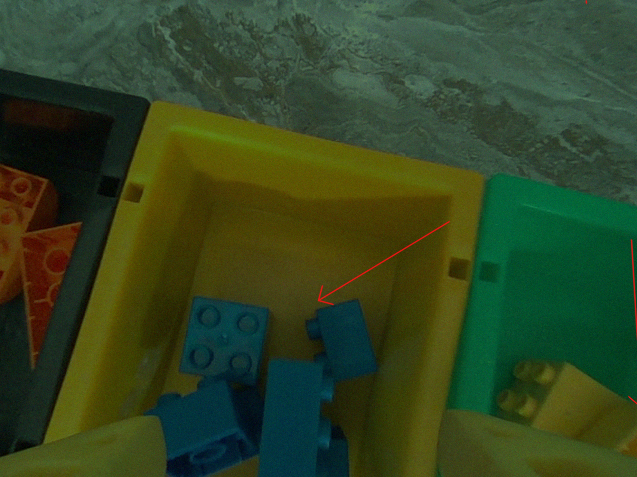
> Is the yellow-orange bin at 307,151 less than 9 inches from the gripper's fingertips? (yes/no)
yes
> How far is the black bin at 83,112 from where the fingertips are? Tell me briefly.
Roughly 5.3 inches.
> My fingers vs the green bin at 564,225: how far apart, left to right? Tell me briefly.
Roughly 3.7 inches right.
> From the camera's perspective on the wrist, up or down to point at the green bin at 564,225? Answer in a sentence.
Shift up, then it points at the green bin at 564,225.
